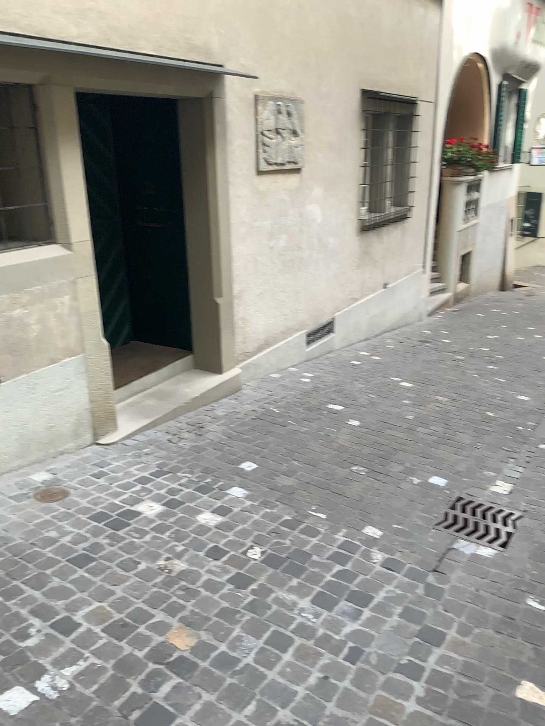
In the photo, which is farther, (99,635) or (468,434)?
(468,434)

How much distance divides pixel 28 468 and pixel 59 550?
96 centimetres

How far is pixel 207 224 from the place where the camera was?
4.68m

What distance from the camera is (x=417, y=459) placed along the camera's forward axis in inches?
157

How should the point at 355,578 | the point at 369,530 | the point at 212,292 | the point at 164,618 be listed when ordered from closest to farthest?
the point at 164,618
the point at 355,578
the point at 369,530
the point at 212,292

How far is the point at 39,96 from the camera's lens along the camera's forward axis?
3.35 metres

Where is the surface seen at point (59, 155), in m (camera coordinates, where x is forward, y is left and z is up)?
(3.38, 1.18, 1.11)

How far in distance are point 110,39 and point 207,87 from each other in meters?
0.89

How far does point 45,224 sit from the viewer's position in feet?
11.9

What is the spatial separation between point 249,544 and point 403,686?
0.99m

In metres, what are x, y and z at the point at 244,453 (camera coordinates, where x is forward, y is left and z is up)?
(3.88, 0.18, -0.64)

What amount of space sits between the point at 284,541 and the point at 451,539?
2.84 feet

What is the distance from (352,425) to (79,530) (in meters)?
2.28

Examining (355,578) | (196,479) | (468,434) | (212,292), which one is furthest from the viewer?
(212,292)

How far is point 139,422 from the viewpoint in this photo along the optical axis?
4148mm

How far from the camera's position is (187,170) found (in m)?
4.71

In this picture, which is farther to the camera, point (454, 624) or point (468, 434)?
point (468, 434)

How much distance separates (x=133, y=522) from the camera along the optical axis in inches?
116

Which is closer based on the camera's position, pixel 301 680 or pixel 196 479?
pixel 301 680

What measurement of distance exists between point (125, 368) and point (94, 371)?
1077 millimetres

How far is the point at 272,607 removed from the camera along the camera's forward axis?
2391 mm

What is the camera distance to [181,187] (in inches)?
189

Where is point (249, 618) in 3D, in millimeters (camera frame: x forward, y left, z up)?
(2312, 82, -1009)
